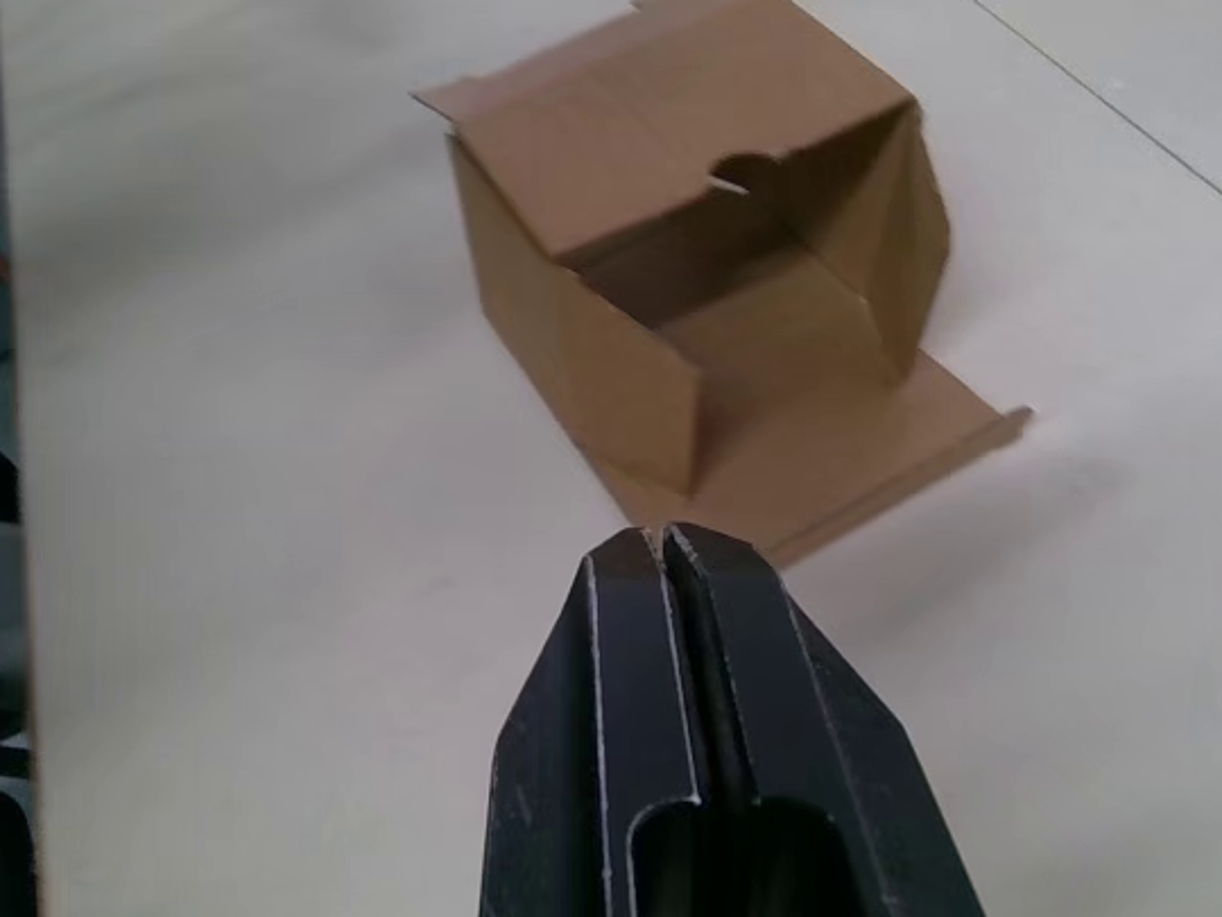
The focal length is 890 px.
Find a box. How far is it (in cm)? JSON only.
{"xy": [675, 150], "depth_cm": 21.6}
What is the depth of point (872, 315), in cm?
26.3
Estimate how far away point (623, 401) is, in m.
0.23
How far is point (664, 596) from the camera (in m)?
0.08
